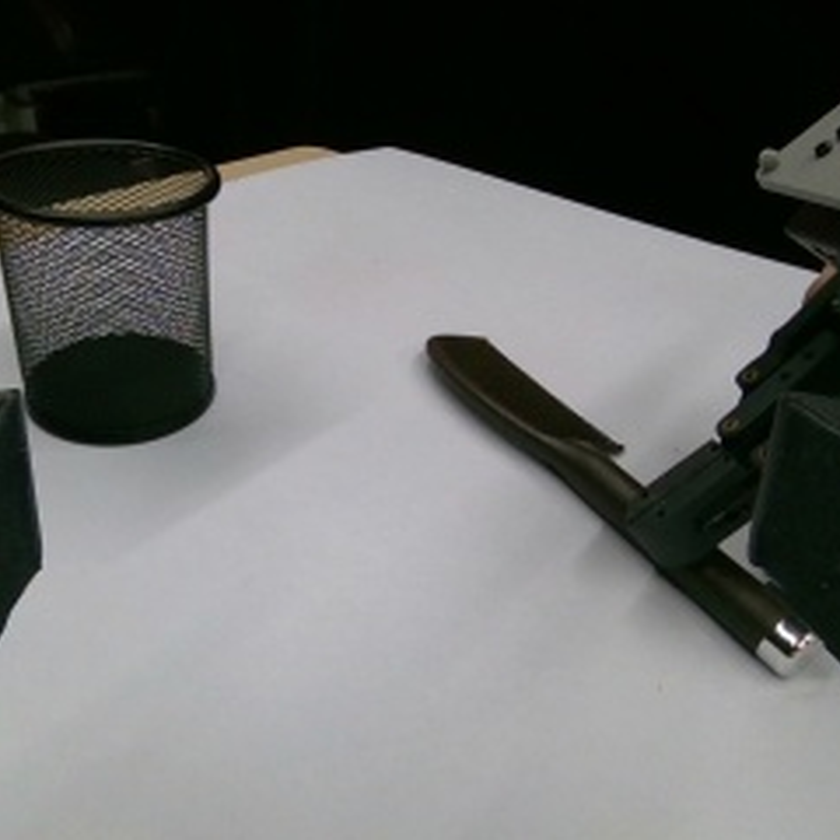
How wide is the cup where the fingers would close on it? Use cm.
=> 7.4cm.
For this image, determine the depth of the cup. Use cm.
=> 28.7cm.
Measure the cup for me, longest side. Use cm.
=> 12.7cm.
